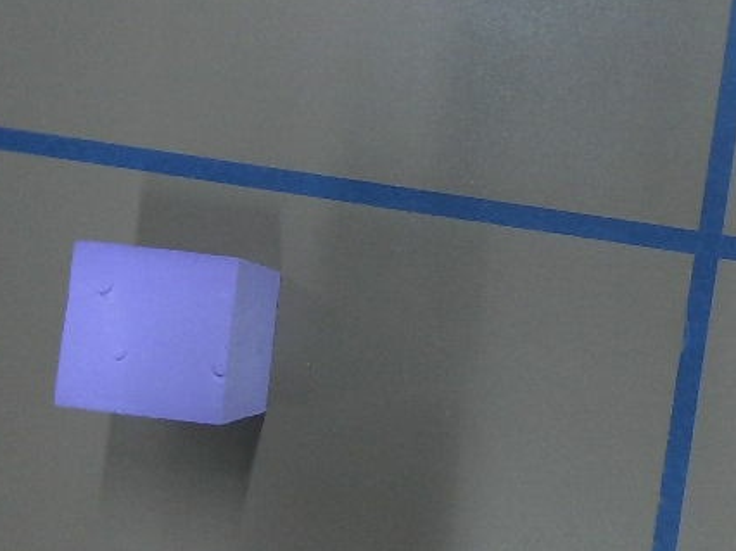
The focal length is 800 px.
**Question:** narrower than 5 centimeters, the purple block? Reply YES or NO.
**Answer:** NO.

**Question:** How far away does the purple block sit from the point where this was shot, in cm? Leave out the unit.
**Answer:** 28.5

